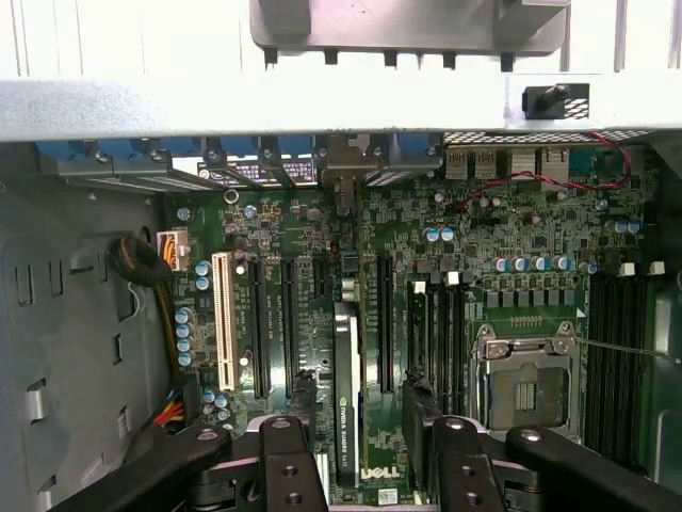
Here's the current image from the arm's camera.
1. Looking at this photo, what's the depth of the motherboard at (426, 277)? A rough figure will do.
The motherboard at (426, 277) sits about 27 cm away.
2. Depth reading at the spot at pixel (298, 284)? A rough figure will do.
Approximately 27 cm.
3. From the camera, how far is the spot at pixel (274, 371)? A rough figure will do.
27 cm or so.
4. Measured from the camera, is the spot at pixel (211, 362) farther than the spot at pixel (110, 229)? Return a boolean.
true
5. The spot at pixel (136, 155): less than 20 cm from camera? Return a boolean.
true
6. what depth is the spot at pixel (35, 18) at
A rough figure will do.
That's 26 cm.
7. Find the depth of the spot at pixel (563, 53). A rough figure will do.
The depth is 28 cm.
